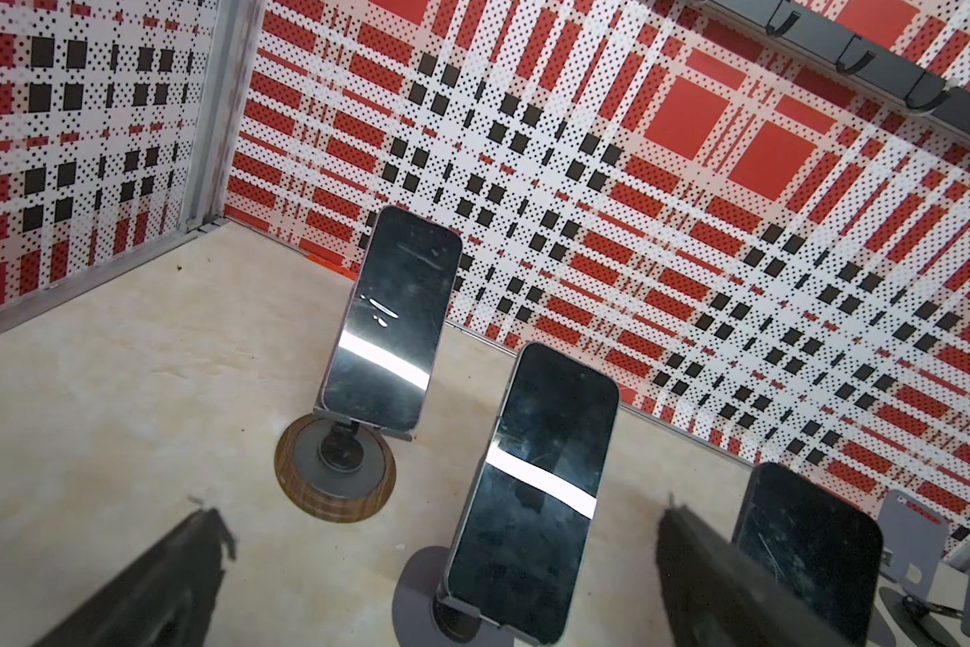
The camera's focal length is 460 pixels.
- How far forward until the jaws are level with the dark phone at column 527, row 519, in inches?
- 4.5 in
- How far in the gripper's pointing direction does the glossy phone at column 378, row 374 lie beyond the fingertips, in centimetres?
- 19.7 cm
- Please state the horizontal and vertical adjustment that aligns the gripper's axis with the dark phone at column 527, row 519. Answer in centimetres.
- 5.3 cm right, then 14.8 cm down
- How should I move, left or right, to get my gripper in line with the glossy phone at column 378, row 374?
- Left
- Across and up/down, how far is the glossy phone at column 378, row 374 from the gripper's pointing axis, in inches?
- 1.5 in left, then 4.5 in down
